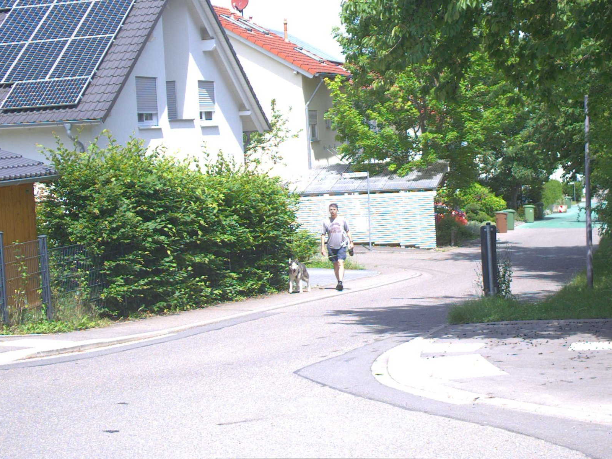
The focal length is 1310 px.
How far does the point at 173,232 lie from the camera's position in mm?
20387

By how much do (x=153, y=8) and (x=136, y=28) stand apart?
0.99m

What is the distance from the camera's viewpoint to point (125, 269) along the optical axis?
745 inches

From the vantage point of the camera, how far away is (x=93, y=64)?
28.9 metres

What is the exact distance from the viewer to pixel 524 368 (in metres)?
11.4

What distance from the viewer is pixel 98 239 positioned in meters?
18.1

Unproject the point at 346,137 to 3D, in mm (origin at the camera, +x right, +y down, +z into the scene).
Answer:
(1742, -3932, 56030)

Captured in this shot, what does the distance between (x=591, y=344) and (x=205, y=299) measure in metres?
9.39

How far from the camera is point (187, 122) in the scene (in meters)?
32.9

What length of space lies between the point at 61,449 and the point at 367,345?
23.1ft

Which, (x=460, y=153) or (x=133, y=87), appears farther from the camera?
(x=460, y=153)

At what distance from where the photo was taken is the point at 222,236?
2208cm

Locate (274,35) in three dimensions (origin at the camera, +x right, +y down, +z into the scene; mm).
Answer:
(-1306, -7931, 53888)

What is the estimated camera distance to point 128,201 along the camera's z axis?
747 inches

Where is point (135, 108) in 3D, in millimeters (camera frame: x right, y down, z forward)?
(-3843, -2707, 29542)

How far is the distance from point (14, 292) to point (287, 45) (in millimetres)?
38244

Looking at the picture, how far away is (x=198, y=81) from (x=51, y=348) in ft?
68.5

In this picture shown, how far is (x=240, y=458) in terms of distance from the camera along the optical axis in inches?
301

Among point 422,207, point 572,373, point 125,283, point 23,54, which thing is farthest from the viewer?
point 422,207

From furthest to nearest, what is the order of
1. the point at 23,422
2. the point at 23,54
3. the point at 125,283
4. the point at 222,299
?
the point at 23,54 > the point at 222,299 > the point at 125,283 > the point at 23,422

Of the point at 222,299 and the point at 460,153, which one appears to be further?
the point at 460,153

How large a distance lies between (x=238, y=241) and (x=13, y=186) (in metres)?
6.90

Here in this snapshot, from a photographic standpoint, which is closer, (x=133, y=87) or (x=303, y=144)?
(x=133, y=87)
